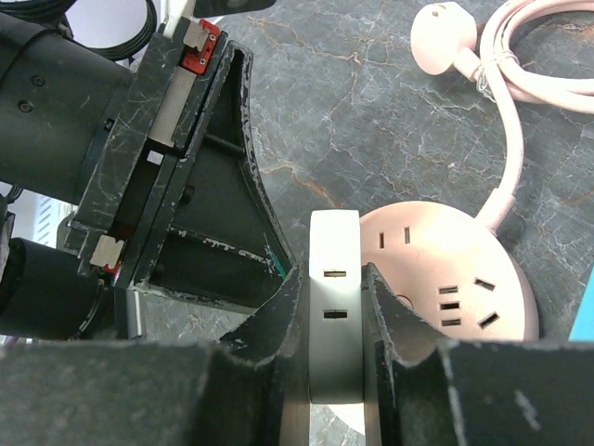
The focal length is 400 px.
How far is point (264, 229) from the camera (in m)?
0.173
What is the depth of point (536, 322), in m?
0.167
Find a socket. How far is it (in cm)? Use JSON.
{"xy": [446, 265], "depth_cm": 16.4}
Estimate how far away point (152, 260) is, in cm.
14.0
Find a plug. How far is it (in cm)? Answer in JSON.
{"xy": [444, 32], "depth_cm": 21.0}
